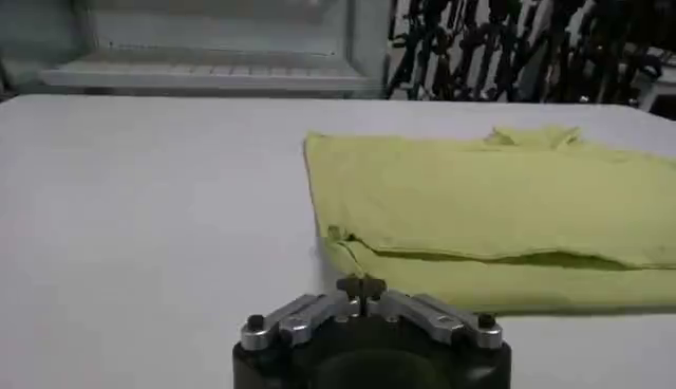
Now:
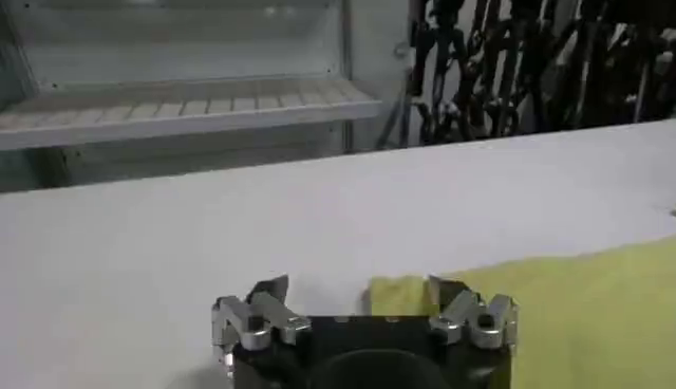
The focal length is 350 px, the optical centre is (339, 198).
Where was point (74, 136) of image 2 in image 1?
[130, 81]
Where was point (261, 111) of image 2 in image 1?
[273, 77]
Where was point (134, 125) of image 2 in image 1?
[175, 77]
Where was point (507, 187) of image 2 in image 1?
[413, 122]
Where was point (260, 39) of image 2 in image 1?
[278, 21]
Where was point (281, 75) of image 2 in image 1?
[293, 53]
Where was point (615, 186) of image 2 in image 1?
[482, 128]
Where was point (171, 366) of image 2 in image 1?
[209, 157]
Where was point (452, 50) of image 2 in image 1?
[435, 44]
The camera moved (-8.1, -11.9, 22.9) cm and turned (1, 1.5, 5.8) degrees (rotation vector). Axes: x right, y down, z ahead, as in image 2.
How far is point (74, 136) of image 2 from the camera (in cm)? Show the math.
Same point in image 1: (130, 81)
Lens distortion: small
Without the rotation = (130, 81) rotated by (-1, -1.5, -5.8) degrees = (108, 108)
Shift in x = 108 - 74 = 34 px
Pixels from centre = 108 - 339 = -231 px
Depth = (focal length * move right - pixels from centre * move ahead) / shift = (350 * (-8.1) - (-231) * 22.9) / 34 = (-2835 - (-5289.9)) / 34 = 2454.9 / 34 = 72.2 cm
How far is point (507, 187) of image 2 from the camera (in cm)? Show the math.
Same point in image 1: (413, 122)
Lens distortion: small
Without the rotation = (413, 122) rotated by (-1, -1.5, -5.8) degrees = (396, 122)
Shift in x = 396 - 507 = -111 px
Pixels from centre = 396 - 339 = 57 px
Depth = (focal length * move right - pixels from centre * move ahead) / shift = (350 * (-8.1) - 57 * 22.9) / (-111) = (-2835 - 1305.3) / (-111) = -4140.3 / (-111) = 37.3 cm
